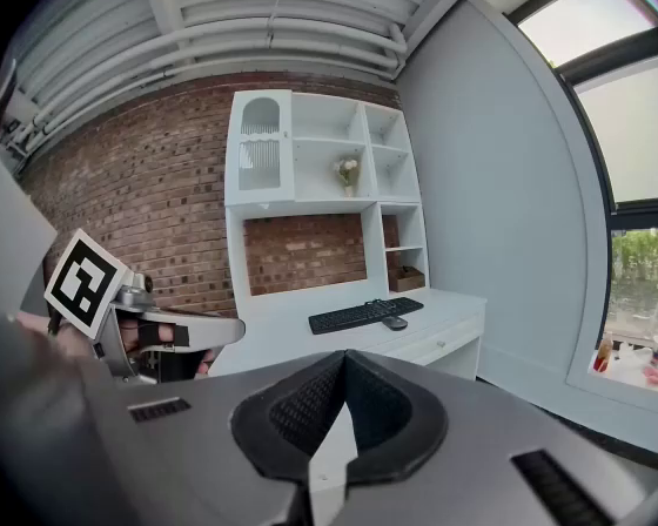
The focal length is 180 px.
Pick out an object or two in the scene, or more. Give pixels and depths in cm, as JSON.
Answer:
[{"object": "mouse", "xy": [394, 323], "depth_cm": 50.5}]

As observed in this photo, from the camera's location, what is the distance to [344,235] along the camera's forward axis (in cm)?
114.3

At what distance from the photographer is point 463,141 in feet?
2.496

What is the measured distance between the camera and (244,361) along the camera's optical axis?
430 mm

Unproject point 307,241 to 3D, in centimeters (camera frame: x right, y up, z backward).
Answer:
(-13.5, 13.4, -109.1)

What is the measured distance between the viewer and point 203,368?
0.166 m

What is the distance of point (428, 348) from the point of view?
1.660ft

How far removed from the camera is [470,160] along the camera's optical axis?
0.752 meters

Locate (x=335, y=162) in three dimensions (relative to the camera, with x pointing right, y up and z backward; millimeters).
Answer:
(30, 589, -961)

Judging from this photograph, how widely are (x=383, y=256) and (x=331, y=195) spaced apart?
0.488 m

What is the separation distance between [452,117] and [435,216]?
0.679m

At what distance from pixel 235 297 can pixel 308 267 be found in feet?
1.579

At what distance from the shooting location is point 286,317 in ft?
2.421

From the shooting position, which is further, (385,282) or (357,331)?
(385,282)

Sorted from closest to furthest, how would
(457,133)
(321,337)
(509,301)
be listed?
(321,337) → (509,301) → (457,133)

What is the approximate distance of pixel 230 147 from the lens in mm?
685

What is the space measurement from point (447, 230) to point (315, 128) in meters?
1.092

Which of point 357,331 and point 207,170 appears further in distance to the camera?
point 207,170
